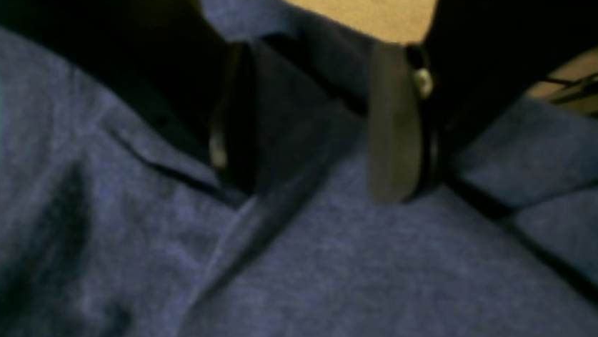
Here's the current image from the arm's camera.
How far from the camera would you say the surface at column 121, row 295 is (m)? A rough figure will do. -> About 0.13 meters.
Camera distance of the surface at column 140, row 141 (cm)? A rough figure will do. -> About 12 centimeters.
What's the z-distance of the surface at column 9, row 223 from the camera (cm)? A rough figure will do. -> About 12 centimeters.
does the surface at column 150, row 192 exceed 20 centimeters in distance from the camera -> No.
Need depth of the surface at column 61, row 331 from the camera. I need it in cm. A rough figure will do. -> About 12 centimeters.
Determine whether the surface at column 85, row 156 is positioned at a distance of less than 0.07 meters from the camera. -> No.
